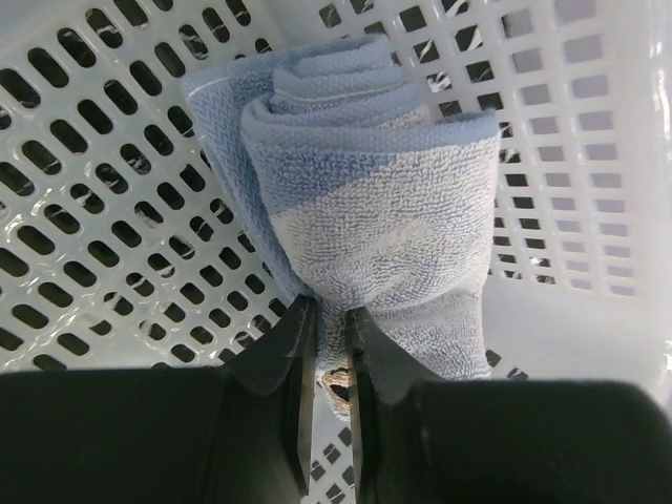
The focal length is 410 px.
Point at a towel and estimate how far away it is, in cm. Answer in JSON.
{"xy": [362, 196], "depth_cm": 11.6}
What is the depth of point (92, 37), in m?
0.114
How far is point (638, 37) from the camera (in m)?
0.099
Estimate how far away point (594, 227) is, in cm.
14.2
